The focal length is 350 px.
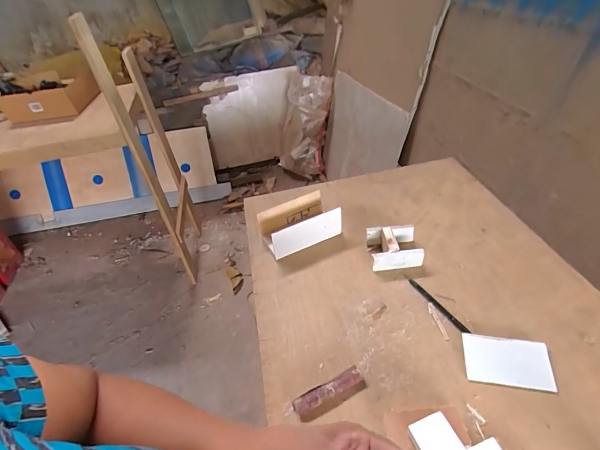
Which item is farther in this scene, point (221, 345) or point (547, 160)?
point (221, 345)

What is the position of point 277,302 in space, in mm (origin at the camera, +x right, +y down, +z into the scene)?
(-38, 130, 591)

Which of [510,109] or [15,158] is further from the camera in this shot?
[15,158]

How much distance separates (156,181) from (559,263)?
4.256ft

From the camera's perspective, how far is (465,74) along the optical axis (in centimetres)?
110.4

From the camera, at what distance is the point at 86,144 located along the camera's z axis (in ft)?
3.71

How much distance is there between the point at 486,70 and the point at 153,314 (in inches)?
61.48

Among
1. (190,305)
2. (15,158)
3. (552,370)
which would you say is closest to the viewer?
(552,370)

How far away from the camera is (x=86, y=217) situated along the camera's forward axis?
2.08 meters

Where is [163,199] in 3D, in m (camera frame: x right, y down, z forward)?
(-0.563, -0.103, 1.441)

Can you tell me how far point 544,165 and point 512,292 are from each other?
414 millimetres

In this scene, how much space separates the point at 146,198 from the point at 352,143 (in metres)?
1.26

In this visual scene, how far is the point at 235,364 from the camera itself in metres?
1.36

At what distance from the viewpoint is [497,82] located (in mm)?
980

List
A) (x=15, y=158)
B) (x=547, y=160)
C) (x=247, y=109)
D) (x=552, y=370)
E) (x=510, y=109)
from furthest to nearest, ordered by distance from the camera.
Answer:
1. (x=247, y=109)
2. (x=15, y=158)
3. (x=510, y=109)
4. (x=547, y=160)
5. (x=552, y=370)

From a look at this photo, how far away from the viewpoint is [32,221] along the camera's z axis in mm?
2028

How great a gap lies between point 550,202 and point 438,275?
0.41 m

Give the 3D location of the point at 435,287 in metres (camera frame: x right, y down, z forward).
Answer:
(0.222, 0.103, 0.574)

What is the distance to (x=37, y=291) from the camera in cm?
166.2

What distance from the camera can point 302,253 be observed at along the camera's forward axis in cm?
67.4

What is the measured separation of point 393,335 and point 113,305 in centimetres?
150.9

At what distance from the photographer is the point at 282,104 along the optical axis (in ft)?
7.38
